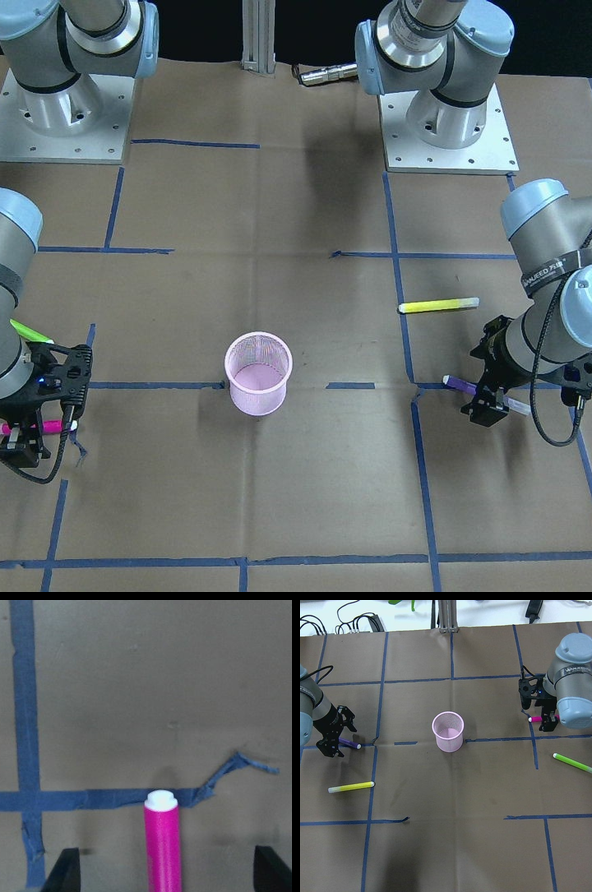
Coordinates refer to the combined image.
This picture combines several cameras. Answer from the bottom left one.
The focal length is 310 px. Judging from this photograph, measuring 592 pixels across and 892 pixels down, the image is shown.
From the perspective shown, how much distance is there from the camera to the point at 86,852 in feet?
0.505

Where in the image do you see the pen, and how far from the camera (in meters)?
(162, 853), 0.143 meters

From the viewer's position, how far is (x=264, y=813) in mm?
154

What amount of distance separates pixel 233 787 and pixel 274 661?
0.204 feet

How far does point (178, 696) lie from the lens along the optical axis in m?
0.144

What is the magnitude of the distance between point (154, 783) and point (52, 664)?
0.072 metres

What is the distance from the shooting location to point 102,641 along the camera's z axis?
0.139m

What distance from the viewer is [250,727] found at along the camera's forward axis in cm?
14.8

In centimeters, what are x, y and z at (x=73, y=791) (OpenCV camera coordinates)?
(-3.4, 2.2, 14.9)

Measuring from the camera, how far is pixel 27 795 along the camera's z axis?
0.487 ft

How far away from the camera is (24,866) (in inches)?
6.05

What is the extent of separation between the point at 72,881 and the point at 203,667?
11.0 centimetres

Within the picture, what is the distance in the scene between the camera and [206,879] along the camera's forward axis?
6.25 inches

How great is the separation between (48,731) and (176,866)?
0.286 ft

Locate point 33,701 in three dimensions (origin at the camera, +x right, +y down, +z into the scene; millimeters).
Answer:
(-51, -20, 142)
